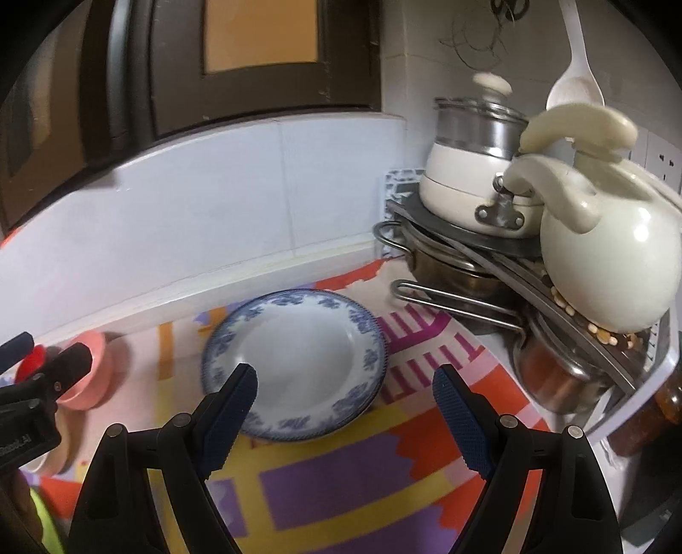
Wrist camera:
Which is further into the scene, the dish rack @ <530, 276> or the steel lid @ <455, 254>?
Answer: steel lid
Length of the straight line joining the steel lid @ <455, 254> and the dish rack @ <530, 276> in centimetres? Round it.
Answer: 9
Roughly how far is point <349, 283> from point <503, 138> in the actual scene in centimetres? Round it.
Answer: 29
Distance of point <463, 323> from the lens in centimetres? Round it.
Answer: 30
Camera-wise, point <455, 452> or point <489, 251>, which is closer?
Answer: point <455, 452>
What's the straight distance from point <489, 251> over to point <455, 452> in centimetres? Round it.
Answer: 20
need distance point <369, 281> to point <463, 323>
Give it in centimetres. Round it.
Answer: 15
